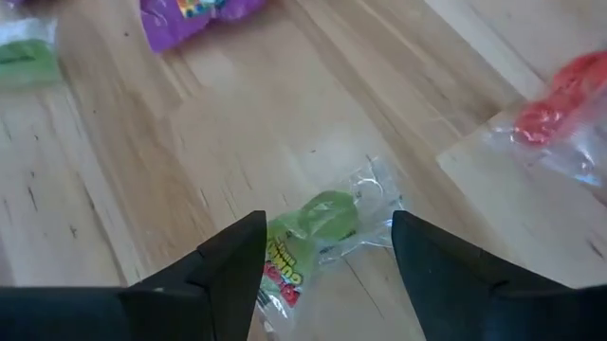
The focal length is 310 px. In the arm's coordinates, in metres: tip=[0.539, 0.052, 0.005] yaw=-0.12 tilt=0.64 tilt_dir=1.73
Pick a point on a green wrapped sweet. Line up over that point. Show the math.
Green wrapped sweet: pixel (318, 227)
Going straight down, the gripper lands at: (337, 228)
Offset right in the picture ≈ -0.007 m
Offset up in the picture ≈ 0.000 m
Picture right, in the arm's axes = (cos(yaw), sin(yaw)) = (cos(-0.12), sin(-0.12)) = (0.993, -0.120)
Picture up, in the arm's axes = (-sin(yaw), cos(yaw)) = (0.120, 0.993)
Move = offset right × picture right + offset up × picture up = -0.007 × (0.993, -0.120) + 0.000 × (0.120, 0.993) = (-0.007, 0.001) m
Target = tip + move = (0.539, 0.052) + (-0.007, 0.001) = (0.532, 0.053) m
Distance to move = √((-0.007)² + 0.001²) = 0.007 m
Lined up before the move (within 0.02 m)? 0.007 < 0.02, so yes
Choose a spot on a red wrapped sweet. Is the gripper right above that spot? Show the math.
Red wrapped sweet: pixel (561, 99)
Going straight down, the gripper lands at: (337, 228)
Offset right in the picture ≈ 0.087 m
Offset up in the picture ≈ 0.048 m
Picture right, in the arm's axes = (cos(yaw), sin(yaw)) = (cos(-0.12), sin(-0.12)) = (0.993, -0.120)
Picture up, in the arm's axes = (-sin(yaw), cos(yaw)) = (0.120, 0.993)
Move = offset right × picture right + offset up × picture up = 0.087 × (0.993, -0.120) + 0.048 × (0.120, 0.993) = (0.092, 0.037) m
Target = tip + move = (0.539, 0.052) + (0.092, 0.037) = (0.631, 0.089) m
Distance to move = √(0.092² + 0.037²) = 0.099 m
Lined up (within 0.02 m)? 0.099 ≥ 0.02, so no
